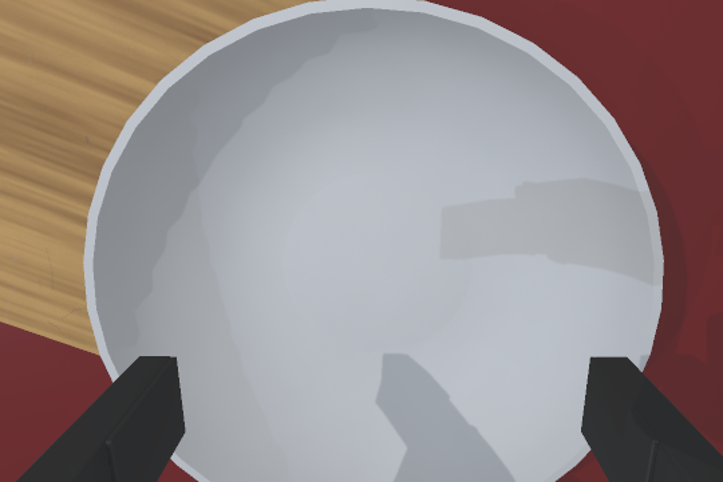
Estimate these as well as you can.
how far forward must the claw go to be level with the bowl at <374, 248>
~9 centimeters
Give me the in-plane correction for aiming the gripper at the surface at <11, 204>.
left by 15 centimeters / up by 2 centimeters
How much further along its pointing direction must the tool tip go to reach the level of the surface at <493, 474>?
~6 centimeters
